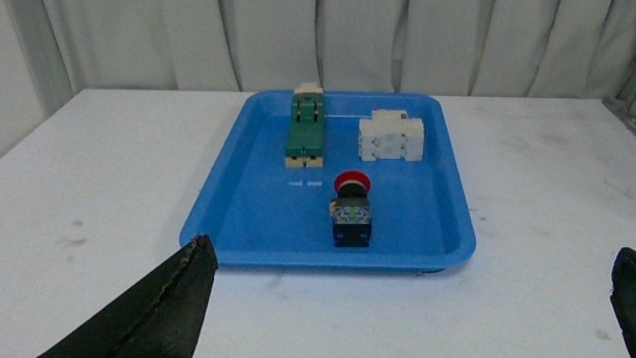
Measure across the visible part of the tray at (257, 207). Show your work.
True size ≈ 26.2 cm
Edge pixels: (209, 176), (462, 184)
Apparent size = sqrt((462 - 209)^2 + (184 - 176)^2) = 253 px
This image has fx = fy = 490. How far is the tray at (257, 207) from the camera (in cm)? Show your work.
Depth = focal length * true size / apparent size = 490 * 26.2 / 253 = 50.7 cm
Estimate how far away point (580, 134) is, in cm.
65.8
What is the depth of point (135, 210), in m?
0.510
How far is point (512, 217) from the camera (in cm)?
51.2
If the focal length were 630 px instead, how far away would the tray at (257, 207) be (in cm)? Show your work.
Depth = focal length * true size / apparent size = 630 * 26.2 / 253 = 65.2 cm
